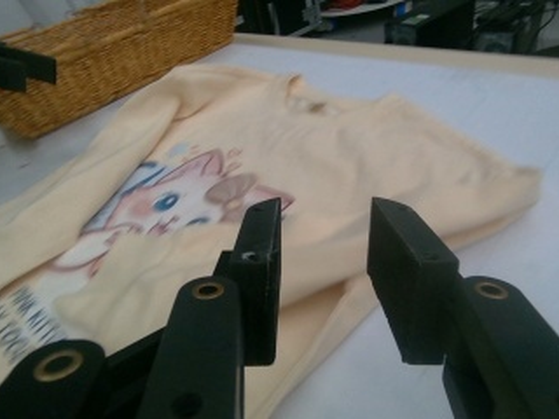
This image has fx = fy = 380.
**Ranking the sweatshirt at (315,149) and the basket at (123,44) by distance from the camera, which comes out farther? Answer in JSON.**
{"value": "basket"}

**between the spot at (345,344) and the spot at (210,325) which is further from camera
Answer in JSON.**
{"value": "spot at (345,344)"}

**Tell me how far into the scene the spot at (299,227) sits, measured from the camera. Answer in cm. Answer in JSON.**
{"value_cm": 24.8}

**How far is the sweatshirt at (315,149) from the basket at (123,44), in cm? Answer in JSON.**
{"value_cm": 33.2}

